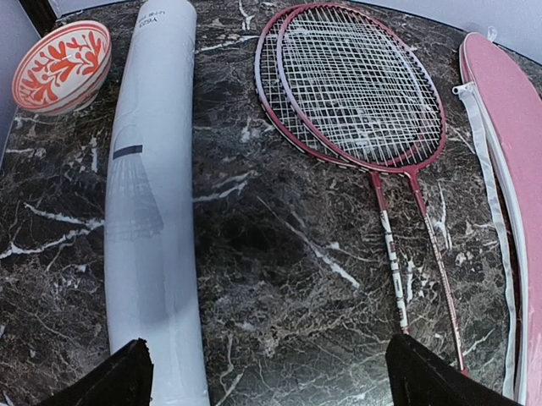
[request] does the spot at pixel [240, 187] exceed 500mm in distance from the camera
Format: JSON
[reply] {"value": false}
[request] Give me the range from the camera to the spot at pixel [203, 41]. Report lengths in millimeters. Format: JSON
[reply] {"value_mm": 295}
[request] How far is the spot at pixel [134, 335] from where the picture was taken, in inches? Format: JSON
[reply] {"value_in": 6.0}
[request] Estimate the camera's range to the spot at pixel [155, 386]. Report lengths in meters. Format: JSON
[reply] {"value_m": 0.145}
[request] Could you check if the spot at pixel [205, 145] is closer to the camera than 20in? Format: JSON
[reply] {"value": true}
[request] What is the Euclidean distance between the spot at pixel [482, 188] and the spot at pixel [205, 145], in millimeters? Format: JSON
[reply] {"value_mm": 314}
